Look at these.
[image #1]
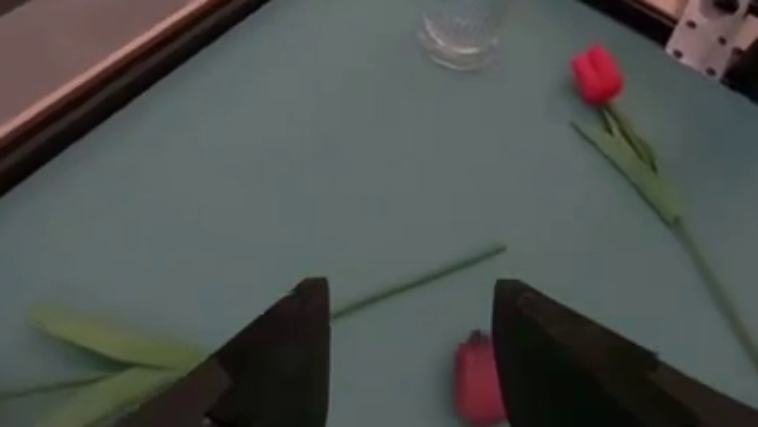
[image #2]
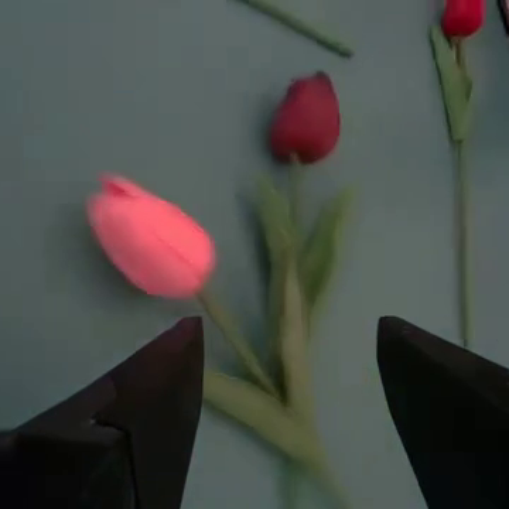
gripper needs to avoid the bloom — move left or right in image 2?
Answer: right
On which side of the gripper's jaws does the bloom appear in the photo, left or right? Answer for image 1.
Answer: right
